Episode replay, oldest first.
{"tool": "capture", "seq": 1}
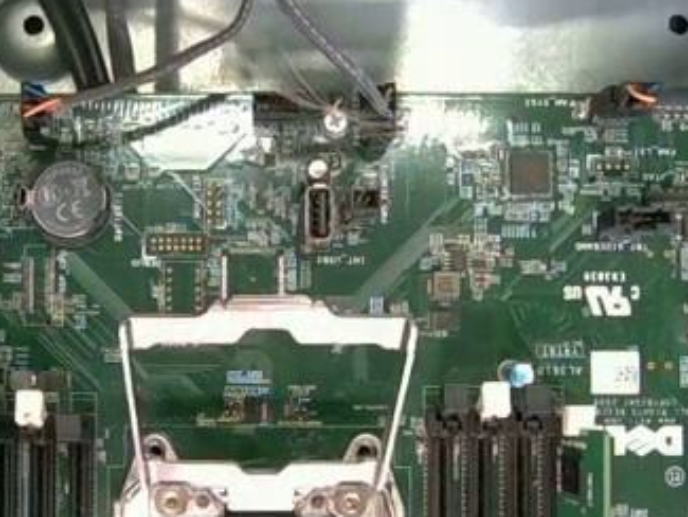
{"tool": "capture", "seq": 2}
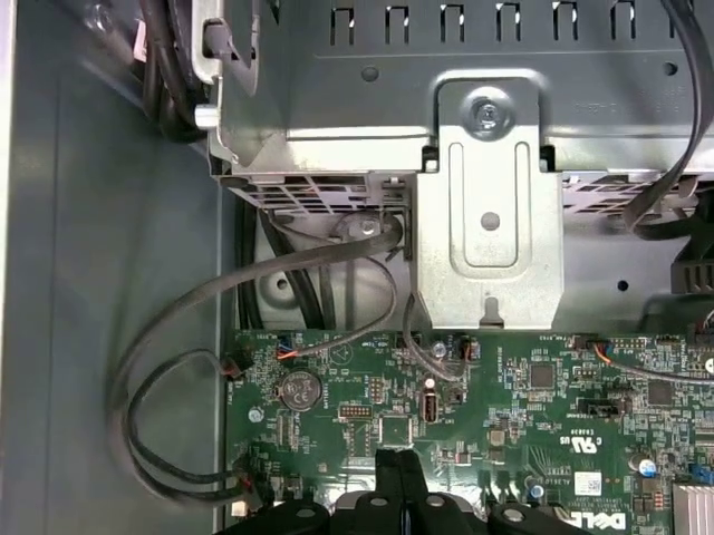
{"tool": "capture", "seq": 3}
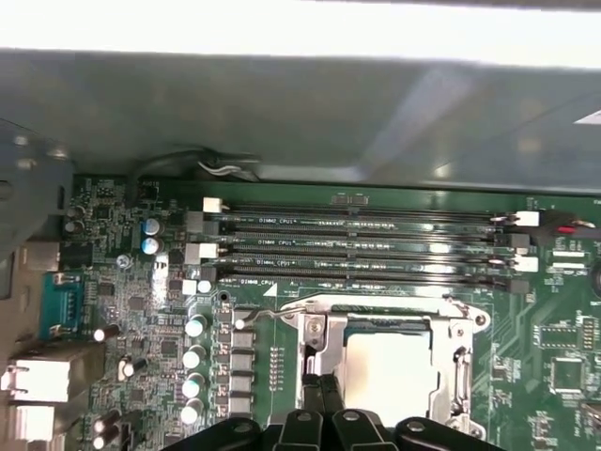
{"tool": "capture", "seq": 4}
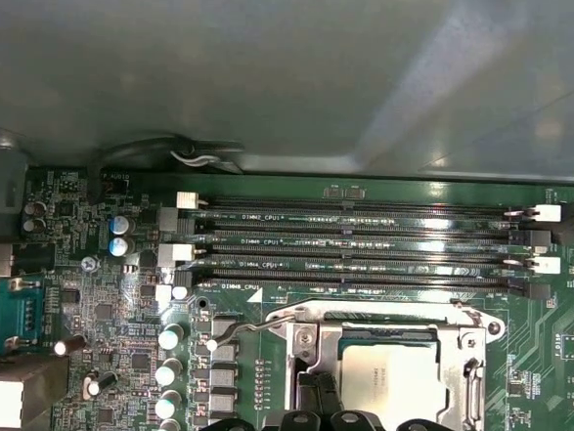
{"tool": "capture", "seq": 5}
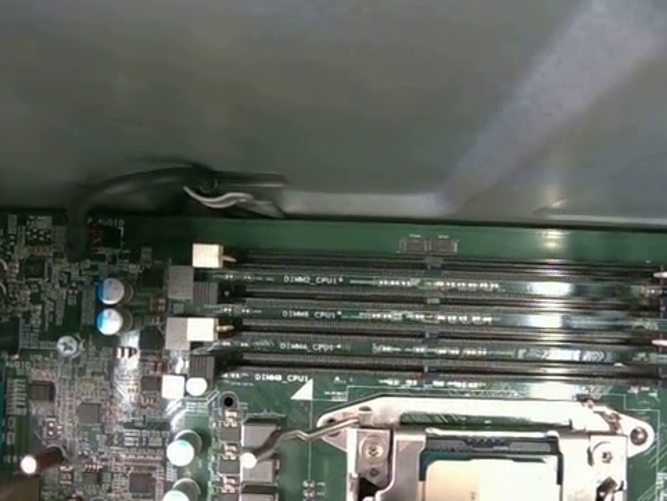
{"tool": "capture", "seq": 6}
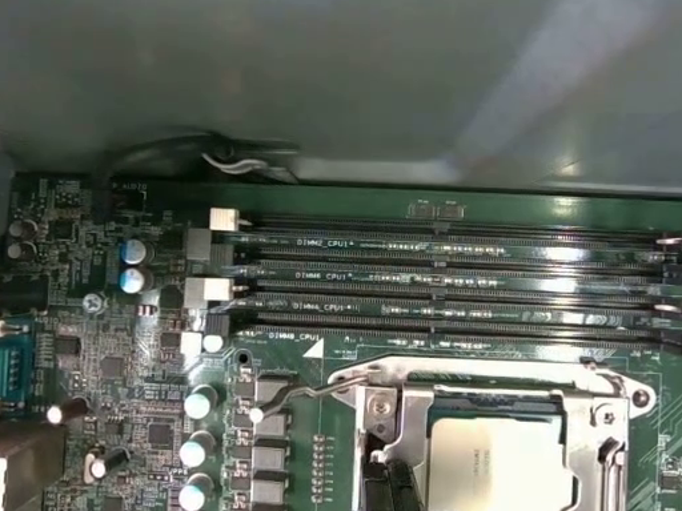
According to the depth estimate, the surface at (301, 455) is 16.9 centimeters from the camera.
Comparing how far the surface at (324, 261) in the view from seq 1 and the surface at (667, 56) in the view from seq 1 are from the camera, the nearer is the surface at (324, 261) in the view from seq 1.
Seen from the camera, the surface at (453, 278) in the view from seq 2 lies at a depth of 14.5 centimeters.
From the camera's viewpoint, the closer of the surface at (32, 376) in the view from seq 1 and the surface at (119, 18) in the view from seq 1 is the surface at (32, 376) in the view from seq 1.
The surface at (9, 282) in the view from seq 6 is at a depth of 15.7 centimeters.
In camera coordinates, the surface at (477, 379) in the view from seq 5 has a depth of 16.4 centimeters.
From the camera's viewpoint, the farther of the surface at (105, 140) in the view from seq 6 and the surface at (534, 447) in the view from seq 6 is the surface at (534, 447) in the view from seq 6.
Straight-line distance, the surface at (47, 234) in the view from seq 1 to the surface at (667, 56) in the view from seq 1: 18.2 centimeters.
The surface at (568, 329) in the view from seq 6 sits 16.4 centimeters from the camera.
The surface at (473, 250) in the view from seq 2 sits 14.4 centimeters from the camera.
